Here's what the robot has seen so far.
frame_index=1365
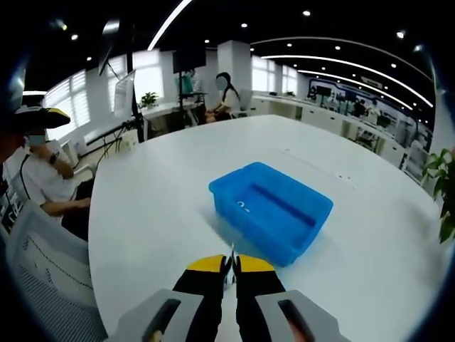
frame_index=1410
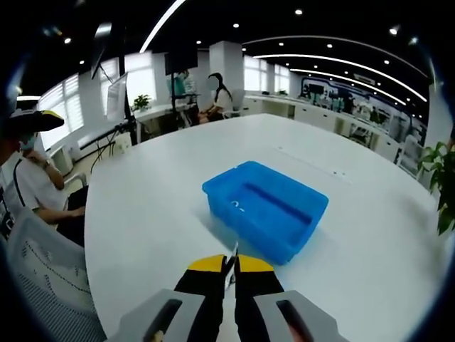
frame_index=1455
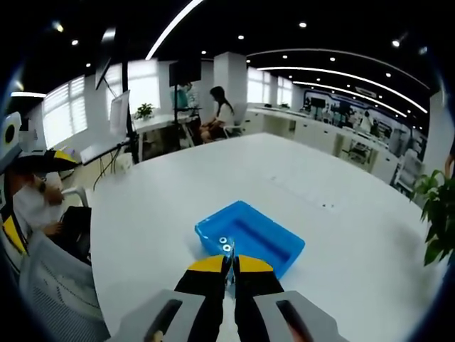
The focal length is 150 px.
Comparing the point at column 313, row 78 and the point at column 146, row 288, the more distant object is the point at column 313, row 78.
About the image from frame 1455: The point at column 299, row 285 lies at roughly 8 inches from the camera.
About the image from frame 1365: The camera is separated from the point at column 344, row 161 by 17 inches.
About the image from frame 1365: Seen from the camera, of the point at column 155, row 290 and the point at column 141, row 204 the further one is the point at column 141, row 204.
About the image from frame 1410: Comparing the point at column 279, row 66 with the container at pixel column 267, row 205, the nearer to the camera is the container at pixel column 267, row 205.
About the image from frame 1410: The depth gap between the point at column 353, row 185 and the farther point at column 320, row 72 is 150 inches.
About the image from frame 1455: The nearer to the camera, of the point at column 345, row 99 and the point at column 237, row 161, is the point at column 237, row 161.
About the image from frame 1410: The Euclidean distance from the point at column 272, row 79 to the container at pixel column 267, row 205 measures 264 inches.
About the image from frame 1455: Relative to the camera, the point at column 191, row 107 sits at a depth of 62 inches.
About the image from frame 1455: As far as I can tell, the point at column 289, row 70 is 180 inches from the camera.
